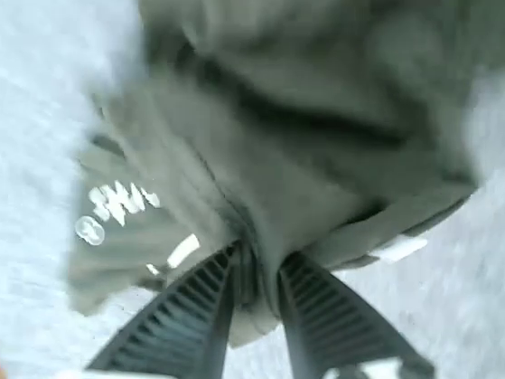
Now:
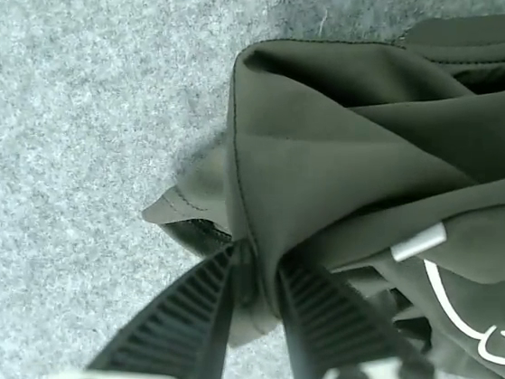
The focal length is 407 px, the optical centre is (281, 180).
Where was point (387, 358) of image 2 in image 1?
on the gripper
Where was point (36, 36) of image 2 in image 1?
out of view
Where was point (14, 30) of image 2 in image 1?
out of view
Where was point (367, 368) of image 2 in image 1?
on the gripper
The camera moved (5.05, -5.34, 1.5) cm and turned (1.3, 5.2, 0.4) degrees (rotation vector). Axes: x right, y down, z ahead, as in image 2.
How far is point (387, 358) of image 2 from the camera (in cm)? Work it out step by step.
In image 1: it moves with the camera, so can't triangulate
Depth ≈ 8.1 cm
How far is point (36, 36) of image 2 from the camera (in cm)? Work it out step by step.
In image 1: out of view, so can't triangulate
Depth ≈ 19.7 cm
